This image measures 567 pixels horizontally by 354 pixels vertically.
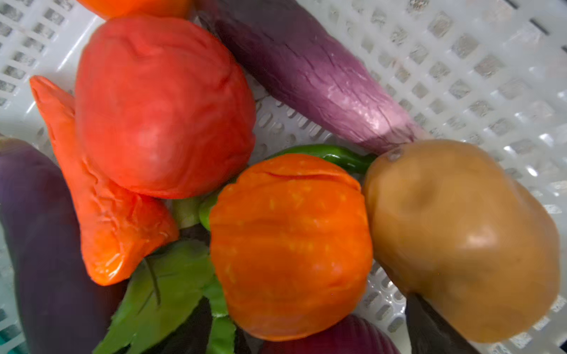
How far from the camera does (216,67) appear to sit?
0.321 feet

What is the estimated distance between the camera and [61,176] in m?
0.15

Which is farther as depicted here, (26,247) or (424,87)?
(26,247)

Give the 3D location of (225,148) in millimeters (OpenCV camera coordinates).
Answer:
(-23, -11, 102)

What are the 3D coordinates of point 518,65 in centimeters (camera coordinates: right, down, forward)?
(7.4, -3.3, 6.8)

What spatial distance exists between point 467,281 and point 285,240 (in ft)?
0.20

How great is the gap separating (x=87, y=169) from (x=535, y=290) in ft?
0.61

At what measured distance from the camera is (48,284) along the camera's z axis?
119 millimetres

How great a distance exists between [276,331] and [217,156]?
6.7 centimetres

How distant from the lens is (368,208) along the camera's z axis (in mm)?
92

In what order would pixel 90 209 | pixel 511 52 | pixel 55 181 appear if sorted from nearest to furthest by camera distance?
pixel 511 52
pixel 90 209
pixel 55 181

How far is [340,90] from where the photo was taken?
106 mm

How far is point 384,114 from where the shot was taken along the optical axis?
0.11 m

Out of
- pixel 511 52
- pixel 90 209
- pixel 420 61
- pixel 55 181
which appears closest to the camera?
pixel 511 52

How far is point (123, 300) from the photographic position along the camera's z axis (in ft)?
0.36

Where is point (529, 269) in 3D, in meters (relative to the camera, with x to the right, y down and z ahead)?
(0.076, 0.027, 0.067)

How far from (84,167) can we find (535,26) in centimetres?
18.1

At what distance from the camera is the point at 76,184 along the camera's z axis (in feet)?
0.41

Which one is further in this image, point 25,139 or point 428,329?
point 25,139

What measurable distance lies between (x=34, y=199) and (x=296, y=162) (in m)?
0.14

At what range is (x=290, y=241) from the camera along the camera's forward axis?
0.09m

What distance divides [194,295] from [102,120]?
0.07m

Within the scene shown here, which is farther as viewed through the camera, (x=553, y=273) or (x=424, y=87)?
(x=424, y=87)
